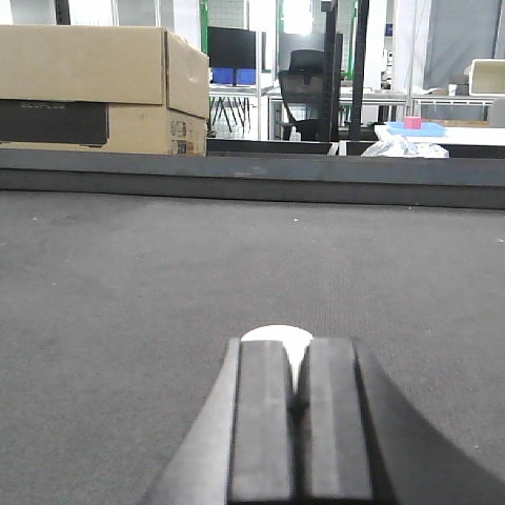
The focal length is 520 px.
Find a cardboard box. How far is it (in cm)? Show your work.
Location: (79, 88)
Edge pixels: (82, 150), (84, 27)
Size in pixels = sqrt((84 - 82)^2 + (150 - 27)^2) = 123 px
Real size ≈ 21.4 cm
Depth = focal length * real size / size in pixels = 520 * 21.4 / 123 = 90.5 cm
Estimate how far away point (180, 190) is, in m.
0.934
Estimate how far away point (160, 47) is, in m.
0.896
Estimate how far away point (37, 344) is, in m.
0.454
